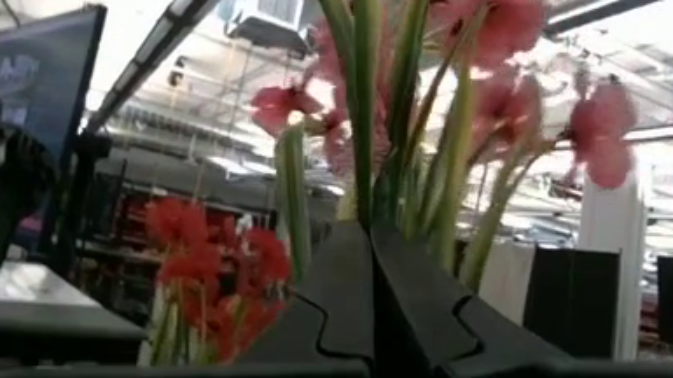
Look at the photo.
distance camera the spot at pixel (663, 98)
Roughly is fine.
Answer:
12 ft.
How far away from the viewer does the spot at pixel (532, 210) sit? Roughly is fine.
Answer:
16 ft.
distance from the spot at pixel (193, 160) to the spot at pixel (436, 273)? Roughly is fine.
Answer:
14 ft.
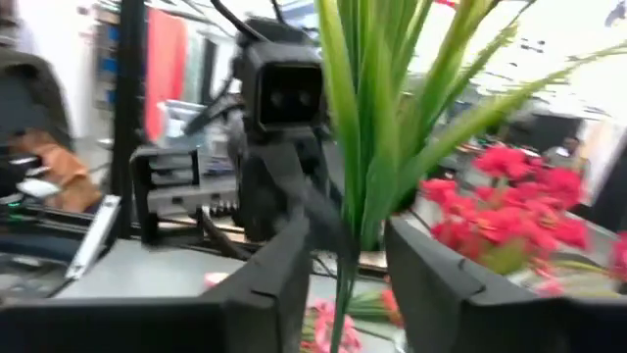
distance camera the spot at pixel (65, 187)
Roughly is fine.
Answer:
4 ft.
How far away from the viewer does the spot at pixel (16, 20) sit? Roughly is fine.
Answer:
9 ft.
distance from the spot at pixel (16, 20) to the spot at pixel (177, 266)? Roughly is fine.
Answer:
11 ft.
